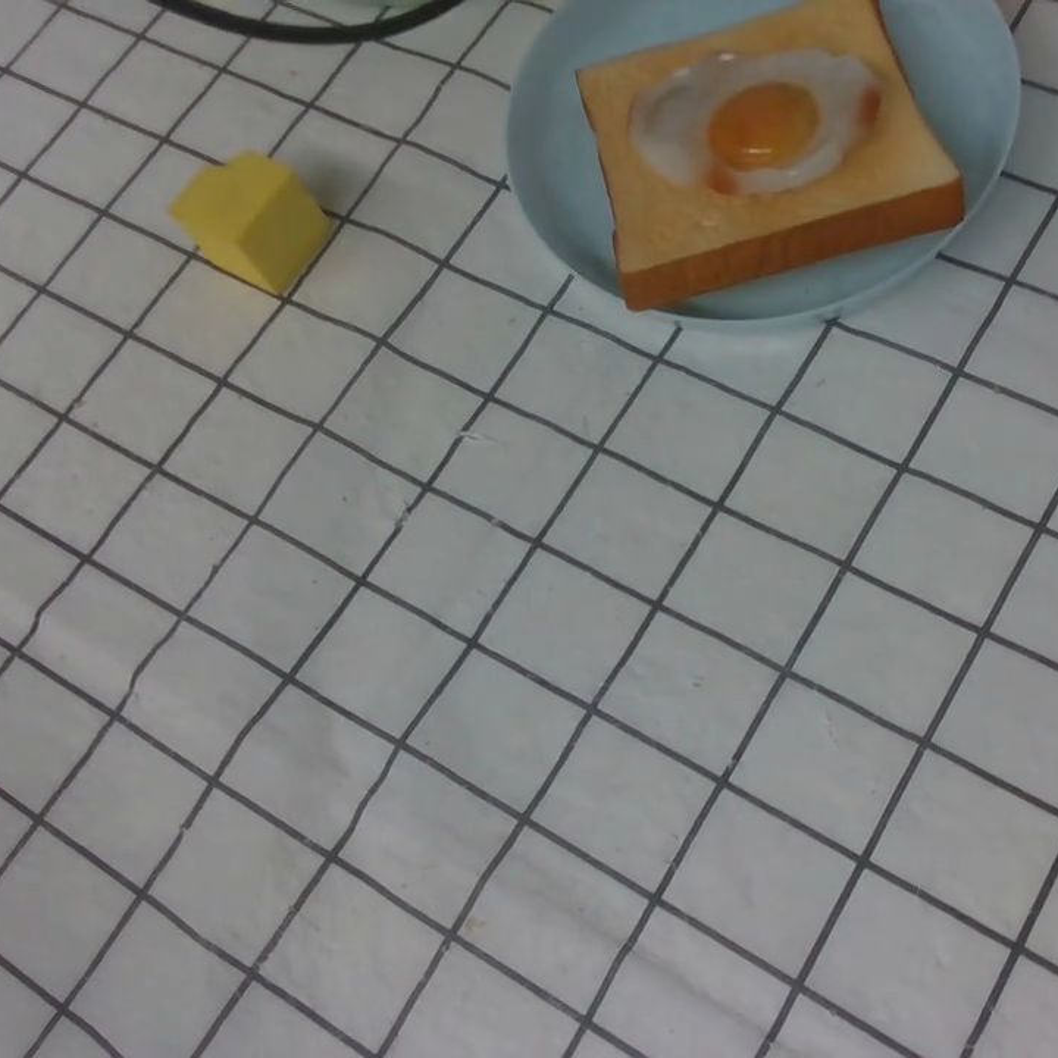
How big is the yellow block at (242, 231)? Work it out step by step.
Real size ~ 4.7 cm
Opposite edges: (211, 263), (296, 177)
Size in pixels = sqrt((296 - 211)**2 + (263 - 177)**2) = 121 px
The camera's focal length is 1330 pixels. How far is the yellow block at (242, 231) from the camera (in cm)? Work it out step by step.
Depth = focal length * real size / size in pixels = 1330 * 4.7 / 121 = 51.7 cm
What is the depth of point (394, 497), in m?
0.47
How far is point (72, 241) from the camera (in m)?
0.55
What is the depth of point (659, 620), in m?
0.44
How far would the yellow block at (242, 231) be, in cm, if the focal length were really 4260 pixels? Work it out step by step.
Depth = focal length * real size / size in pixels = 4260 * 4.7 / 121 = 165.5 cm
